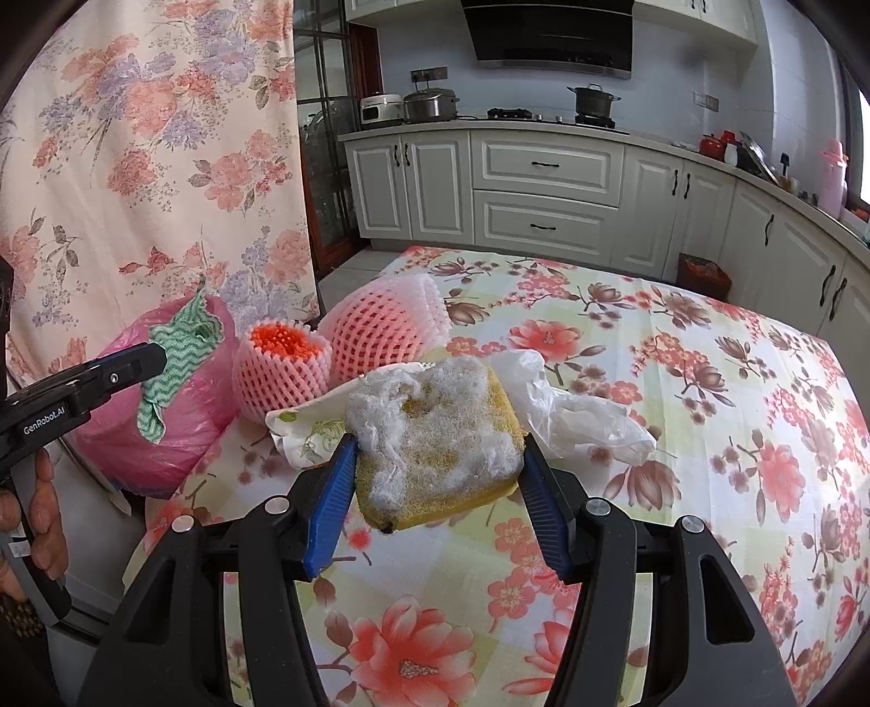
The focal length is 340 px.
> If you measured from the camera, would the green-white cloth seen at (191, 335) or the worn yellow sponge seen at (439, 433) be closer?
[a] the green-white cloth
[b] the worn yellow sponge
[b]
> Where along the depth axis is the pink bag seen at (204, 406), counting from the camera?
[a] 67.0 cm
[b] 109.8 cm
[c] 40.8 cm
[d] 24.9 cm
[d]
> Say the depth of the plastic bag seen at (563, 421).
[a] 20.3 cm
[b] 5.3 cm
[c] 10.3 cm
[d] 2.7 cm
[a]
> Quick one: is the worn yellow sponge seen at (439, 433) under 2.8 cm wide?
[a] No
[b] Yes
[a]
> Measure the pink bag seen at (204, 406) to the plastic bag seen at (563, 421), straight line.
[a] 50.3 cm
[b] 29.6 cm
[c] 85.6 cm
[b]
